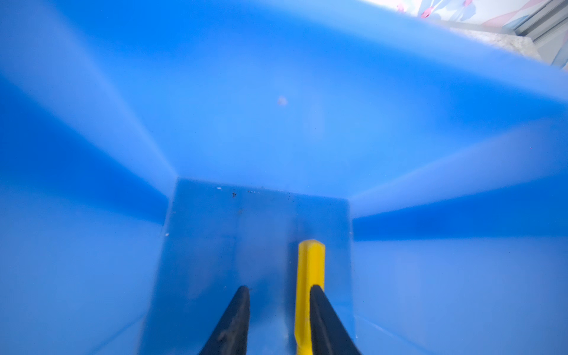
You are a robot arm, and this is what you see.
Depth reading at the spot at pixel (449, 115)? Reply in plain English. Along the camera's viewing axis, the spot at pixel (449, 115) is 6.2 centimetres out.
Looking at this photo, what's the depth of the spot at pixel (445, 267)? Reply in plain English. The camera sees the spot at pixel (445, 267) at a depth of 8.7 centimetres.
Find the real distance, not the image one, between the screwdriver @ (310, 264) and the blue bin @ (277, 92). Reply in plain English. The distance separating the screwdriver @ (310, 264) and the blue bin @ (277, 92) is roughly 9.5 centimetres.
How far is the spot at pixel (445, 267) from the spot at pixel (391, 278)? Reply in plain English. The distance from the spot at pixel (445, 267) to the spot at pixel (391, 278) is 3.2 centimetres.
How far from the camera would you say the blue bin @ (277, 92) is? Reply in plain English. The depth of the blue bin @ (277, 92) is 5.7 centimetres.
Camera-wise, the spot at pixel (455, 319) or the screwdriver @ (310, 264), which is closer? Reply in plain English. Depth-wise, of the spot at pixel (455, 319) and the screwdriver @ (310, 264), the nearer is the spot at pixel (455, 319).
How far off is the spot at pixel (342, 120) from whoever took this picture? Reply in plain English. Seen from the camera, the spot at pixel (342, 120) lies at a depth of 6.8 centimetres.
Is the spot at pixel (316, 209) further away from the camera than the spot at pixel (350, 113)? Write 1 for yes and 0 for no. 1
